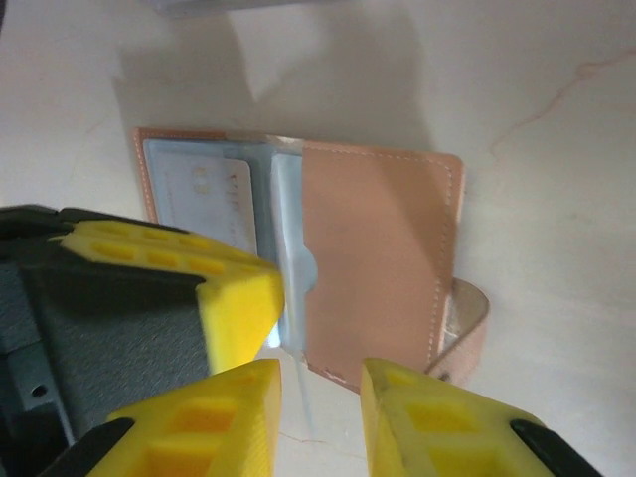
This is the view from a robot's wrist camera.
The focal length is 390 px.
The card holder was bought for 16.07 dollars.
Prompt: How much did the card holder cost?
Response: The card holder cost 16.07 dollars.

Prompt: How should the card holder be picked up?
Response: Grip it gently by the brown cover, keeping it level so that nothing slips out of the clear sleeves.

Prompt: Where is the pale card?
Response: The pale card is in a clear sleeve on the left side of the open card holder.

Prompt: What's the distance from my viewpoint to the spot seen at <204, 194>? Reply in plain English.
Response: Somewhere near 16.6 centimetres.

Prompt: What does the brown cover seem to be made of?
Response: Leather or imitation leather

